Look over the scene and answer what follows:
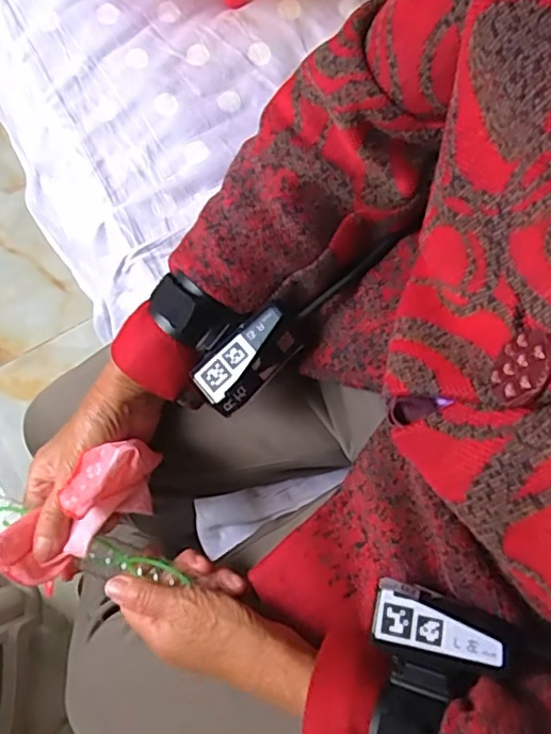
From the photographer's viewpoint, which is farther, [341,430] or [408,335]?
[341,430]

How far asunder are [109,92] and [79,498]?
0.37 m

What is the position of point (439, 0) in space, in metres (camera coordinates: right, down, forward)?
(0.067, -0.151, 0.250)

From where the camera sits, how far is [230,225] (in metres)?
0.35

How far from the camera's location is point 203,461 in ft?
1.45

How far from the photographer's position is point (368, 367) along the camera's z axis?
0.35 metres

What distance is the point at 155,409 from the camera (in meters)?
0.41

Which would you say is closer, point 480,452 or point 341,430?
point 480,452

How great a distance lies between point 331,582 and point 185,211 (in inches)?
12.76

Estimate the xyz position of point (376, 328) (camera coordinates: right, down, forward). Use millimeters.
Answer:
(57, -22, 350)

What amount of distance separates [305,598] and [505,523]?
18.0 centimetres

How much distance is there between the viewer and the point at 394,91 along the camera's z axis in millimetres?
287

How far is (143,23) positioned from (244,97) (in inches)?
4.77

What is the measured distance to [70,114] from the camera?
21.46 inches

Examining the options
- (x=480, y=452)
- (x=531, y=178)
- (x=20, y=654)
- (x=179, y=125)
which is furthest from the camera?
(x=20, y=654)

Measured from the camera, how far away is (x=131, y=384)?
391 mm

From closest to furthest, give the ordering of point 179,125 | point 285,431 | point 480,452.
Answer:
point 480,452 < point 285,431 < point 179,125

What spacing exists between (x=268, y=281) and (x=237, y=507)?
0.718ft

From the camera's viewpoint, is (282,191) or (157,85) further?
(157,85)

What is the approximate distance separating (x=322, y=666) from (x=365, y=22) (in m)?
0.33

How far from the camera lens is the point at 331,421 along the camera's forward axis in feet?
1.34

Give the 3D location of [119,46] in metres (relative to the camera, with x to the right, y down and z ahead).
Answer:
(-0.143, -0.295, 0.553)

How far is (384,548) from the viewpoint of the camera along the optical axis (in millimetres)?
366
